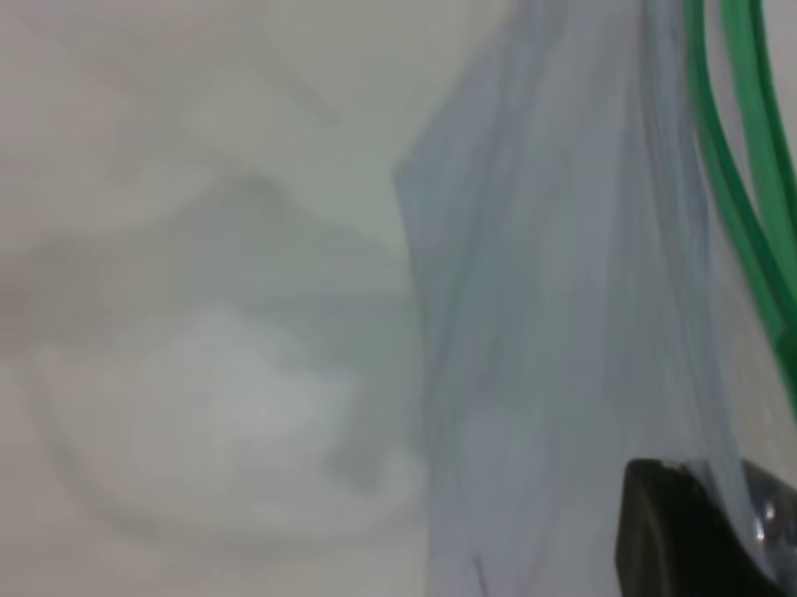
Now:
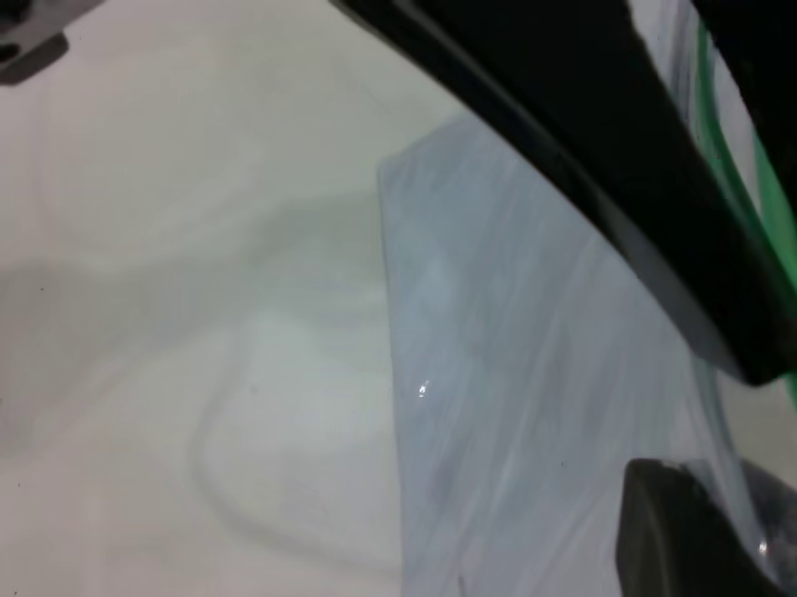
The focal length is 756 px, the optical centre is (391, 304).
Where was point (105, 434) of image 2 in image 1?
[44, 438]
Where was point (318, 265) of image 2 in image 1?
[259, 275]
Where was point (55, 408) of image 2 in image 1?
out of view
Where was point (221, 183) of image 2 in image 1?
[162, 191]
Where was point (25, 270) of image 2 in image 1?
out of view
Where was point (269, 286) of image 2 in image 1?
[210, 295]
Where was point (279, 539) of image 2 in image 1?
[218, 540]
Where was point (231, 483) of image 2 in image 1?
[171, 486]
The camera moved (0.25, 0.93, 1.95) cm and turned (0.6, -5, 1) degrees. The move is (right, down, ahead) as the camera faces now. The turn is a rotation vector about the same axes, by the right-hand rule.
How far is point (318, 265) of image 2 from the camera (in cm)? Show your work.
Same point in image 1: (259, 275)
Lens distortion: small
Without the rotation = (259, 275) rotated by (-0.6, 5, -1) degrees = (326, 285)
Parallax in y = 285 - 265 = 20 px
Pixels from centre = 285 - 304 = -19 px
Depth = (focal length * move down - pixels from centre * move ahead) / parallax = (756 * 0.93 - (-19) * 1.95) / 20 = (703.08 - (-37.05)) / 20 = 740.13 / 20 = 37.0 cm
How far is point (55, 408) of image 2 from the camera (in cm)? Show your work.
Same point in image 1: out of view, so can't triangulate
Depth by eye ≈ 38.2 cm
